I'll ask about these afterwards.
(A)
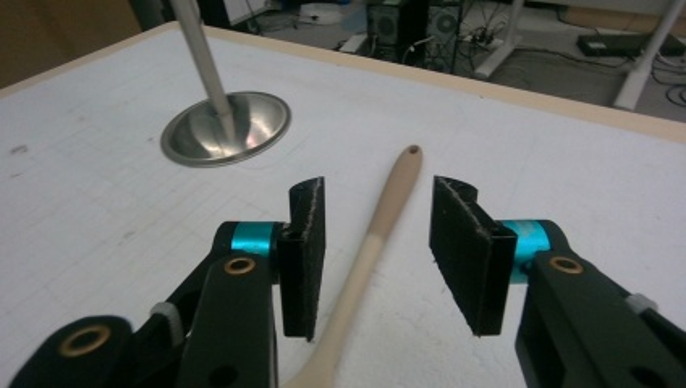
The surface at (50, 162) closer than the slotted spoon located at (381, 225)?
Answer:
no
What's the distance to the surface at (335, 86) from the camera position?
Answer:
Around 43.7 centimeters.
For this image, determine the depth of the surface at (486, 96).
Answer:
The surface at (486, 96) sits about 38.8 centimeters away.
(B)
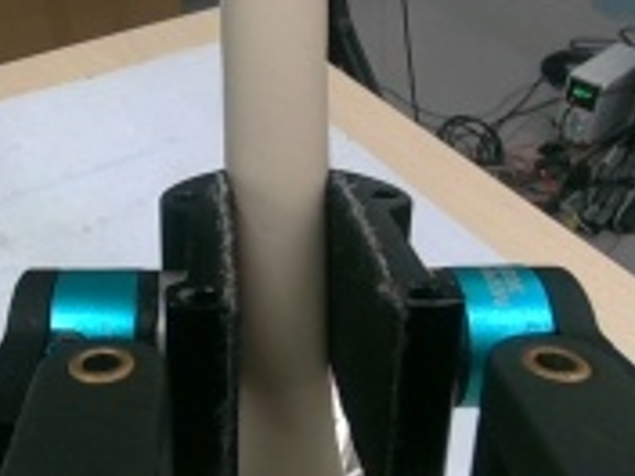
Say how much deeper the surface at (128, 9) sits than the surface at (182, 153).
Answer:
Just about 161.4 centimeters.
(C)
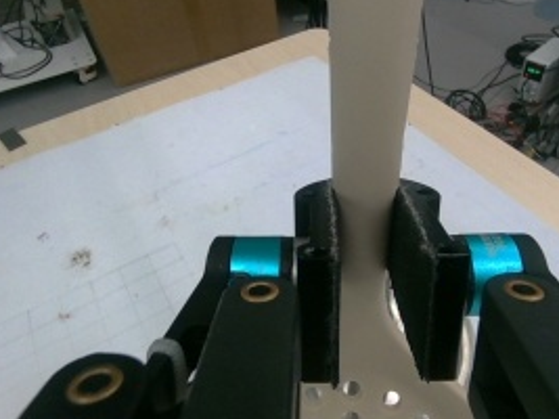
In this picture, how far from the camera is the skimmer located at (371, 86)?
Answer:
Around 8.6 centimeters.
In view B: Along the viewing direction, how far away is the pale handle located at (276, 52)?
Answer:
Close to 9.6 centimeters.
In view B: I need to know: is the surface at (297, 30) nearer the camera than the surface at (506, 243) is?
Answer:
yes
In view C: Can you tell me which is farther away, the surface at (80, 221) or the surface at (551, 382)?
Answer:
The surface at (80, 221) is further.
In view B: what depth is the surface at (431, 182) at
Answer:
Roughly 58.0 centimeters.
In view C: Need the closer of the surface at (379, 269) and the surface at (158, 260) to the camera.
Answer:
The closer one is the surface at (379, 269).
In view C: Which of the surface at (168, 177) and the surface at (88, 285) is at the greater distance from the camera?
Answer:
The surface at (168, 177) is farther.
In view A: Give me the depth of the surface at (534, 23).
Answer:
About 205.3 centimeters from the camera.
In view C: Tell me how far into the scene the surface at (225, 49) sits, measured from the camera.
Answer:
Close to 208.3 centimeters.
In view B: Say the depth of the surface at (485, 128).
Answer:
Approximately 178.9 centimeters.
